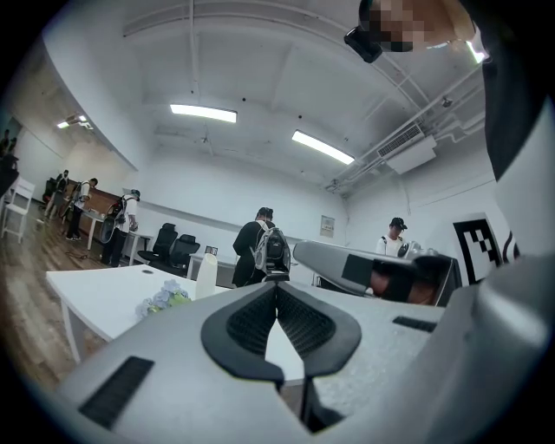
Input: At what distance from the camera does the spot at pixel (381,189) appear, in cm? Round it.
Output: 259 centimeters
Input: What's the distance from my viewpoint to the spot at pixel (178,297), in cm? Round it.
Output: 27 centimeters
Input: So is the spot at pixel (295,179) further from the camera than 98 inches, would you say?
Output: yes
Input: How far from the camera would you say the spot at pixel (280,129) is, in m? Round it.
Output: 2.30 meters
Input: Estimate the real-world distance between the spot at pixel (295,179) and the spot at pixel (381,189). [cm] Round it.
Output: 218 centimeters
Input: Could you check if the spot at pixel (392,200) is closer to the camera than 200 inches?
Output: yes
